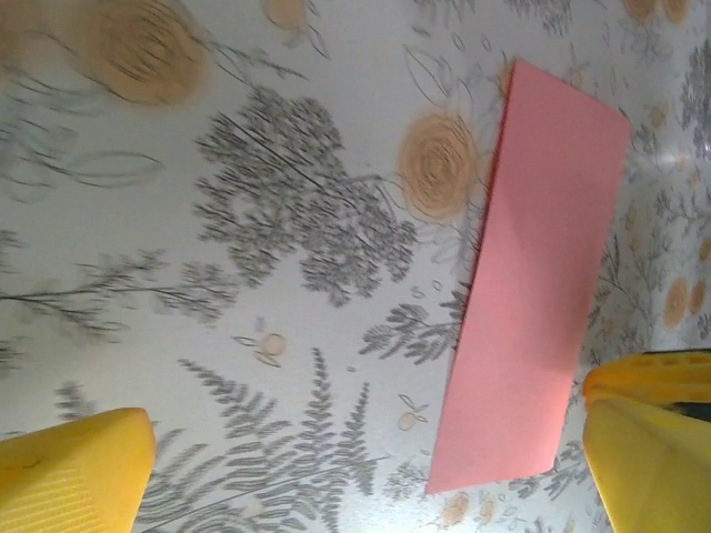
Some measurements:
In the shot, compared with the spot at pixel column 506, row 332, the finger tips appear lower.
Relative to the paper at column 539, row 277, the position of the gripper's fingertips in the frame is lower.
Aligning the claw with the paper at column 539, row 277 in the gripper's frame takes 8.8 cm right and 2.7 cm down.
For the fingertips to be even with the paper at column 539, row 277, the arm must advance 12.4 cm.
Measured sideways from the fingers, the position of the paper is 8.8 cm right.
